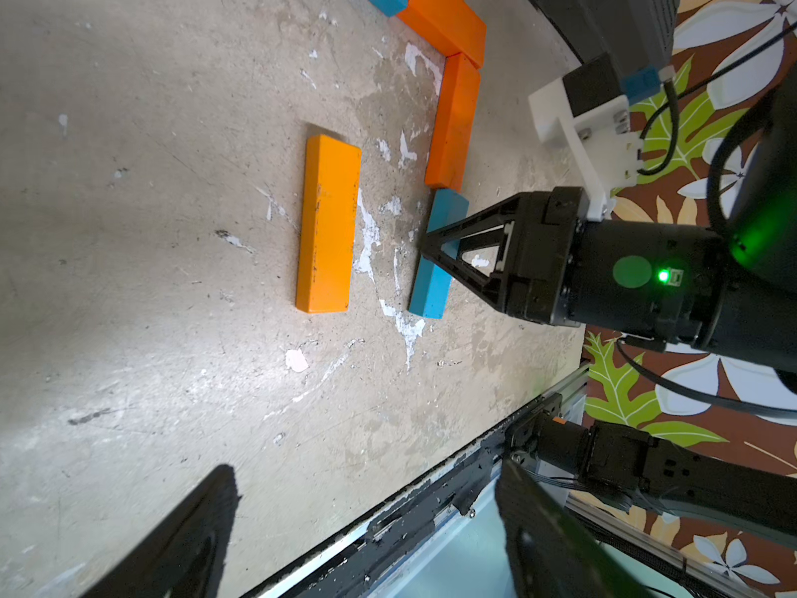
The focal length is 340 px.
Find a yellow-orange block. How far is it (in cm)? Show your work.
Pixel: (328, 224)
Edges: (301, 222), (355, 226)
Span in the image = sqrt((355 - 301)^2 + (226 - 222)^2) = 54 px
Actual span: about 3.1 cm
Distance from the camera = focal length * actual span / span in the image = 340 * 3.1 / 54 = 19.5 cm
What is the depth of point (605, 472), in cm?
40.1
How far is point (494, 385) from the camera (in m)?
0.398
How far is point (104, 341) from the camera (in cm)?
13.1
